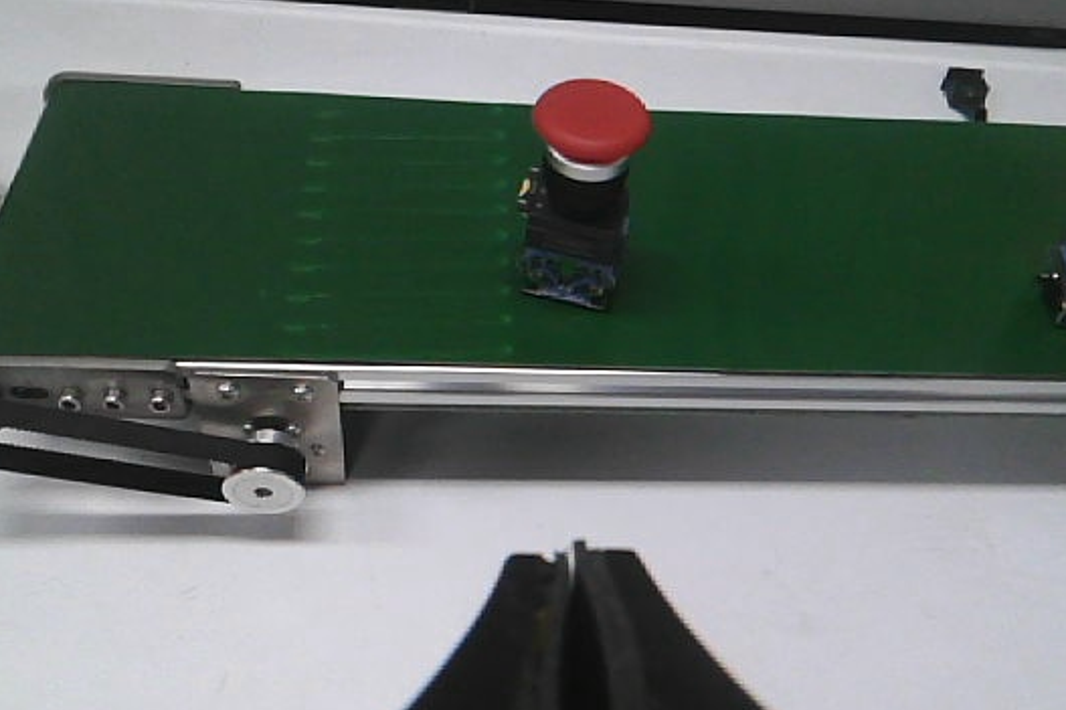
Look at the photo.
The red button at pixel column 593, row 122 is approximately 1.5 inches in width.
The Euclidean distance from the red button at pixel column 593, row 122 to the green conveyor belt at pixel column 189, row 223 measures 6.3 inches.
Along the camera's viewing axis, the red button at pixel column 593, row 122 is 12.7 inches out.
